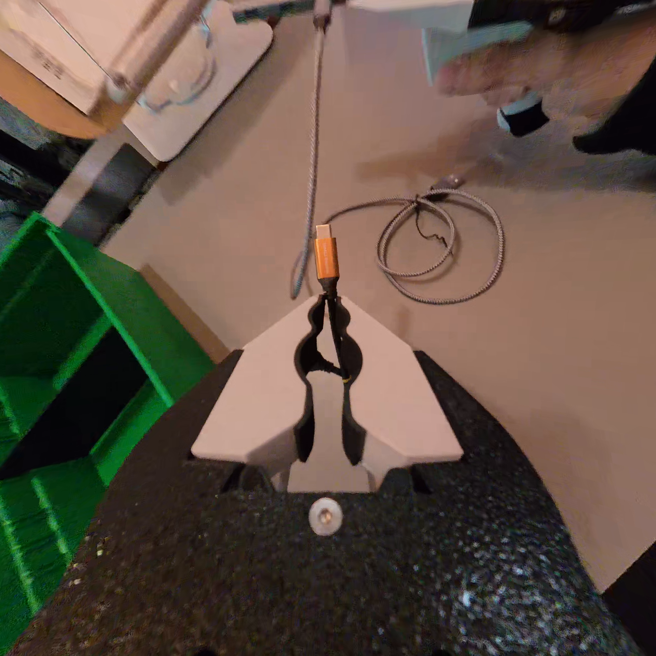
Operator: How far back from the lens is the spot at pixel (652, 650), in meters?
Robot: 0.175 meters
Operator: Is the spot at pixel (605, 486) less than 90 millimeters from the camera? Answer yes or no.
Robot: no
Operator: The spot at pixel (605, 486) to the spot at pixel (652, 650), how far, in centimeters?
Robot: 10.5 centimeters
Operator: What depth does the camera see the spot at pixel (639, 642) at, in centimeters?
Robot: 17.7 centimeters
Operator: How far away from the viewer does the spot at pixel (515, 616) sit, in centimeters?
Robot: 4.0 centimeters
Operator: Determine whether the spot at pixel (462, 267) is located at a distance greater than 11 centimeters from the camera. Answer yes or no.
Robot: yes
